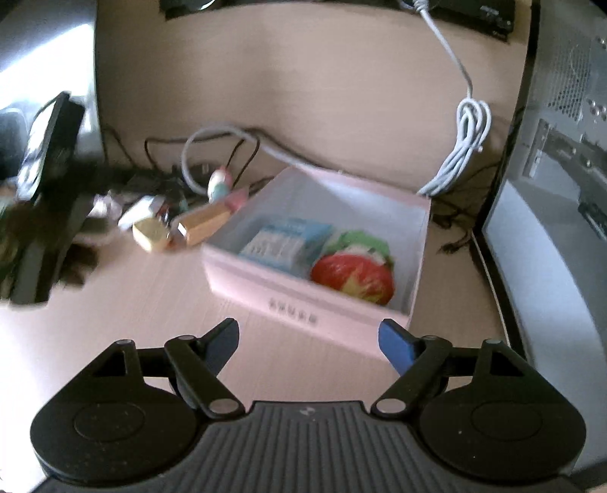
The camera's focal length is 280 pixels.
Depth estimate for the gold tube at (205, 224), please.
342 millimeters

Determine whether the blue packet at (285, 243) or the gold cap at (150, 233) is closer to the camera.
The blue packet

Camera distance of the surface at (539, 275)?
193 millimeters

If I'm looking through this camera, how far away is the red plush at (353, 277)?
223 millimeters

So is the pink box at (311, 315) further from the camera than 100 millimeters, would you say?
Yes

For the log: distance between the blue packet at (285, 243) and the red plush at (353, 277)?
86 millimeters

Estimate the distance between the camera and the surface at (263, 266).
229 millimeters

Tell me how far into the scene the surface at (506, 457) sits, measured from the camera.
31 millimeters

